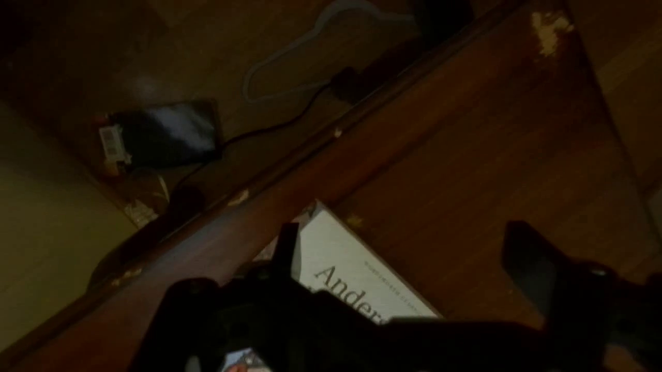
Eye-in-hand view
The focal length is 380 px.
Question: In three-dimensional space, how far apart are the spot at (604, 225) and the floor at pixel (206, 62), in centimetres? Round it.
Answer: 63 centimetres

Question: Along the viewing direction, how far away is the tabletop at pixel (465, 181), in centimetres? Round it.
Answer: 24 centimetres

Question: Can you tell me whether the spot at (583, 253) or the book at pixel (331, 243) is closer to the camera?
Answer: The book at pixel (331, 243)

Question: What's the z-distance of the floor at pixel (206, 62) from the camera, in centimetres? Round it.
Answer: 67 centimetres

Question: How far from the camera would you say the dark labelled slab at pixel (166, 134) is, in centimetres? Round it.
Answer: 67 centimetres

